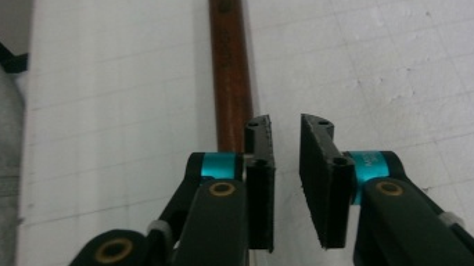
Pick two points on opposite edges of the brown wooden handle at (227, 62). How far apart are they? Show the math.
Real size ≈ 1.6 cm
Endpoints: (212, 63), (247, 61)
Apparent size = √((247 − 212)² + (63 − 61)²) = 35 px
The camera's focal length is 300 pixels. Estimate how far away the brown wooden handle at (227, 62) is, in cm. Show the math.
Distance from the camera = focal length × real size / apparent size = 300 × 1.6 / 35 = 13.7 cm
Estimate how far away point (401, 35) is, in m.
0.15
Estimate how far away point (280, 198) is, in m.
0.13
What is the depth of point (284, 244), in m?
0.13
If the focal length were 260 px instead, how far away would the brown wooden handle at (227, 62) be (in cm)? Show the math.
Distance from the camera = focal length × real size / apparent size = 260 × 1.6 / 35 = 11.9 cm
